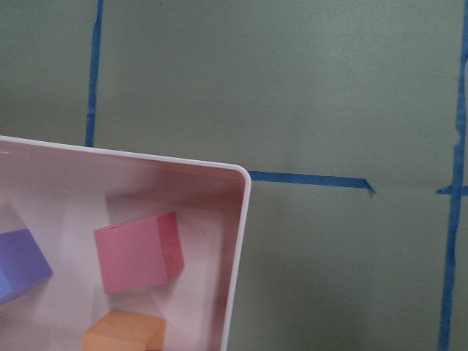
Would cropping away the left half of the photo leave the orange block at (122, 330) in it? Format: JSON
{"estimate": "no"}
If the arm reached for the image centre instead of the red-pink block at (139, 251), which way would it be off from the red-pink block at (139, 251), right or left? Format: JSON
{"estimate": "right"}
